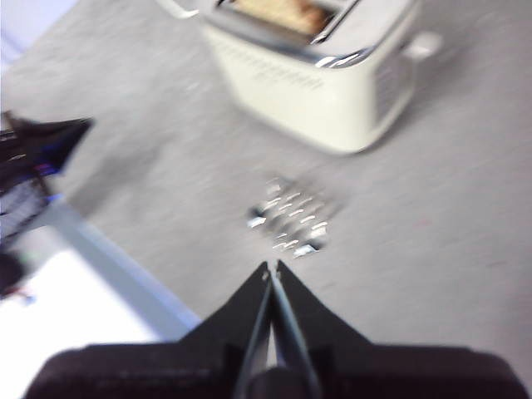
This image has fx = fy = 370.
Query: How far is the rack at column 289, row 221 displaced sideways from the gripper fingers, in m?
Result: 0.022 m to the right
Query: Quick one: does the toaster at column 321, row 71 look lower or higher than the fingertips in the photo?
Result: higher
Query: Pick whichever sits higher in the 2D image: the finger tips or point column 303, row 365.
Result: the finger tips
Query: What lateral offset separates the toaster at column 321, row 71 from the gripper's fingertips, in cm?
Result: 4.8 cm to the right
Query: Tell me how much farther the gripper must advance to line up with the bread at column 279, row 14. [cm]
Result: around 33.3 cm
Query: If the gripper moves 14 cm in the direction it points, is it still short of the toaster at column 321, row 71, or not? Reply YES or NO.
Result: YES
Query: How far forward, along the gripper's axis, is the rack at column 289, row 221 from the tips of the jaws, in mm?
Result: around 348 mm
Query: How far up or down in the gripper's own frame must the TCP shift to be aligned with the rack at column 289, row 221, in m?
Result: 0.137 m down
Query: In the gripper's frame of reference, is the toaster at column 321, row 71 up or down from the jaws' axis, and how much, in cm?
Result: 5.5 cm up
